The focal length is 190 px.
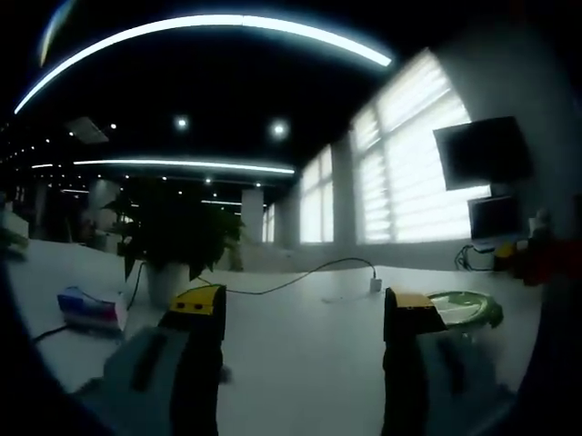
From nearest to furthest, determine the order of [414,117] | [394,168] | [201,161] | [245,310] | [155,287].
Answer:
[155,287], [245,310], [414,117], [394,168], [201,161]

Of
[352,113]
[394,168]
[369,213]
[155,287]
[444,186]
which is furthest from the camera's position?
[352,113]

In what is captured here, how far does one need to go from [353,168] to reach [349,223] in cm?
76.6

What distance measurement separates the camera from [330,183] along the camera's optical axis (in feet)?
10.343

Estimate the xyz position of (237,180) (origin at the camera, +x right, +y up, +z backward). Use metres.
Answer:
(-1.594, 0.755, -4.854)

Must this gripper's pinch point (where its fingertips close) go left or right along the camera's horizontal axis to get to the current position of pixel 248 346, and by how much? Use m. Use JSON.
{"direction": "left", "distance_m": 0.081}

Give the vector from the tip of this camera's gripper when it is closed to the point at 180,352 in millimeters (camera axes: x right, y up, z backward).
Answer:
(-40, -2, 79)

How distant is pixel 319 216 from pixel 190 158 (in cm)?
305.4

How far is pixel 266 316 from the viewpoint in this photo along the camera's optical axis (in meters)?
0.407

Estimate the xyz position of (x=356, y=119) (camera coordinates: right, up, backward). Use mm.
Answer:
(839, 1308, -2511)

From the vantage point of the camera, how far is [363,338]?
0.280 metres

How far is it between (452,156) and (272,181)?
4.663 meters

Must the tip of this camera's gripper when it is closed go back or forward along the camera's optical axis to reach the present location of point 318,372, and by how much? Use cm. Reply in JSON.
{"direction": "forward", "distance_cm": 6.3}

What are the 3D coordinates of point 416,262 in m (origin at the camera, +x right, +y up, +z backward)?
(1.065, -0.486, -1.447)

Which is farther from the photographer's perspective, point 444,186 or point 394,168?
point 394,168

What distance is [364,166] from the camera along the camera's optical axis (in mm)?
2327

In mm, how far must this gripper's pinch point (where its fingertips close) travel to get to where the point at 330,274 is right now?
1032

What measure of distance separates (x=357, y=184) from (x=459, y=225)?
1494 millimetres

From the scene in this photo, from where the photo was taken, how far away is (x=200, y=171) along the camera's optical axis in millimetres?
4242

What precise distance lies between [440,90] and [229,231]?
1.980 m

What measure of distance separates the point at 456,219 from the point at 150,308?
5.760 feet

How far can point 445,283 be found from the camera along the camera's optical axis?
21.80 inches

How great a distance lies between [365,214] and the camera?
7.389 feet

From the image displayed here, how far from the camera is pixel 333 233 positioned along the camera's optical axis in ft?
9.567

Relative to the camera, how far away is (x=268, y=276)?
39.45 inches

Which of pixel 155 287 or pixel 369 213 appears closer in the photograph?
pixel 155 287

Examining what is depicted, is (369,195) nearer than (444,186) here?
No
